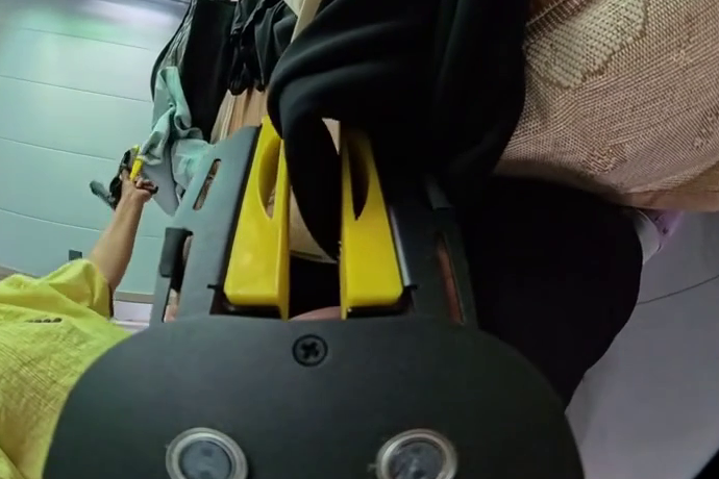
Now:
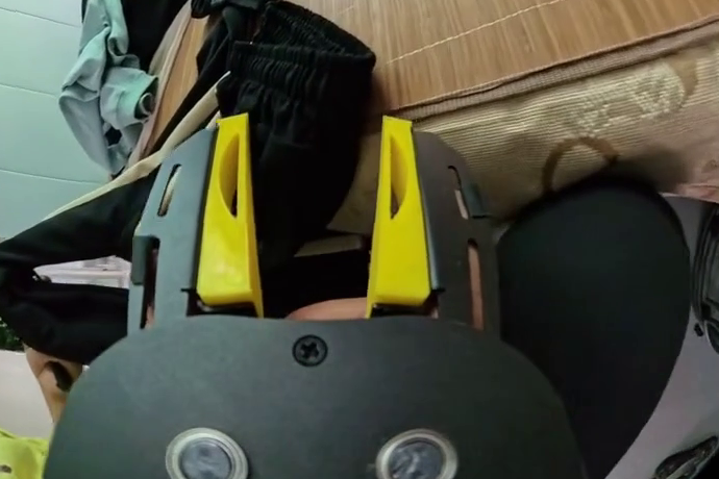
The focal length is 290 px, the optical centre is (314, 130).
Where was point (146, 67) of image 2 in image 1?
[208, 137]
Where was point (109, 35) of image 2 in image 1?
[175, 114]
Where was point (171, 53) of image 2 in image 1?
[225, 125]
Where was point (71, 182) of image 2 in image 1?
[155, 238]
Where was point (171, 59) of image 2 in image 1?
[225, 130]
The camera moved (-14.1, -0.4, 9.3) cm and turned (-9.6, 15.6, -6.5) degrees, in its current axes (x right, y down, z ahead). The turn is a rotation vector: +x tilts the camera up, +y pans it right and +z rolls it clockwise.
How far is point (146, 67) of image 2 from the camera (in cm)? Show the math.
Match in image 1: (208, 137)
Lens distortion: too large to triangulate
Depth ≈ 83.2 cm
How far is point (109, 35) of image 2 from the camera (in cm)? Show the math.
Match in image 1: (175, 114)
Lens distortion: too large to triangulate
Depth ≈ 74.4 cm
